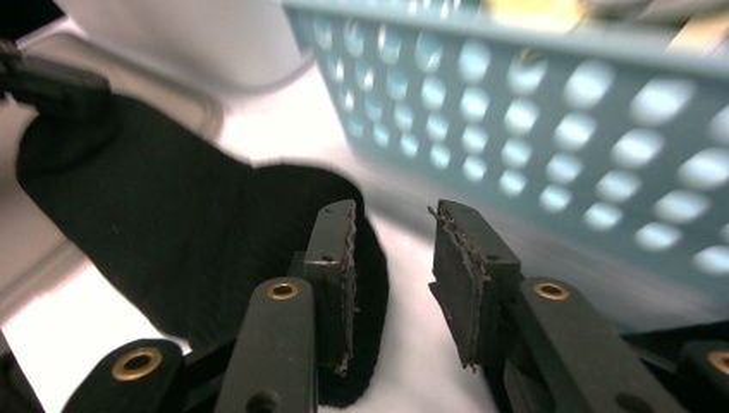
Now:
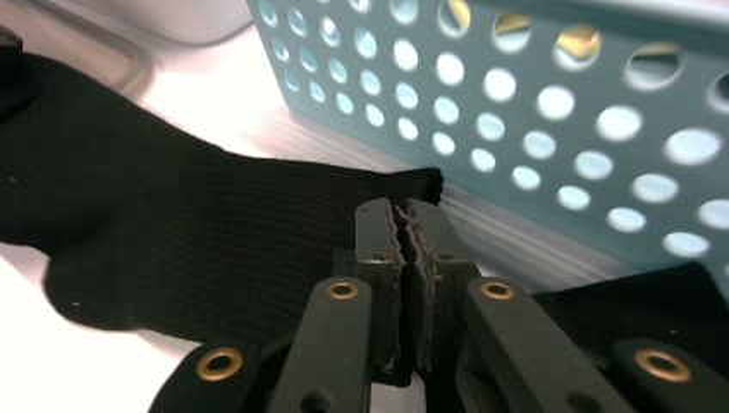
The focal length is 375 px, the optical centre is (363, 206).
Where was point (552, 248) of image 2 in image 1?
[638, 284]
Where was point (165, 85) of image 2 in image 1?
[235, 129]
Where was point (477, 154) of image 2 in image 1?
[549, 190]
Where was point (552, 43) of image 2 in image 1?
[635, 90]
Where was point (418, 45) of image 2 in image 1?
[486, 92]
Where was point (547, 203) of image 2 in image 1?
[630, 239]
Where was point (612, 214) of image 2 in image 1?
[710, 252]
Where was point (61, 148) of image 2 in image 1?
[151, 197]
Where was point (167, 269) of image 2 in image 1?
hidden
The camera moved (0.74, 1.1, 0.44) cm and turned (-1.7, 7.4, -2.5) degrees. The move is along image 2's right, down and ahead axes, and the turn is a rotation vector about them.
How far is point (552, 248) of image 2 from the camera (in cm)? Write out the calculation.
In image 1: (638, 284)
Lens distortion: small
With the camera's turn undone = (638, 284) rotated by (1.7, -7.4, 2.5) degrees = (565, 277)
Shift in y = 277 - 248 = 29 px
Pixels from centre = 277 - 206 = 71 px
Depth = (focal length × move down - pixels from centre × move ahead) / shift = (375 × 1.1 - 71 × 0.44) / 29 = (412.5 - 31.24) / 29 = 381.26 / 29 = 13.1 cm
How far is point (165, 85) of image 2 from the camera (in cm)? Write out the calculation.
In image 1: (235, 129)
Lens distortion: small
With the camera's turn undone = (235, 129) rotated by (1.7, -7.4, 2.5) degrees = (181, 106)
Shift in y = 106 - 85 = 21 px
Pixels from centre = 106 - 206 = -100 px
Depth = (focal length × move down - pixels from centre × move ahead) / shift = (375 × 1.1 - (-100) × 0.44) / 21 = (412.5 - (-44)) / 21 = 456.5 / 21 = 21.7 cm
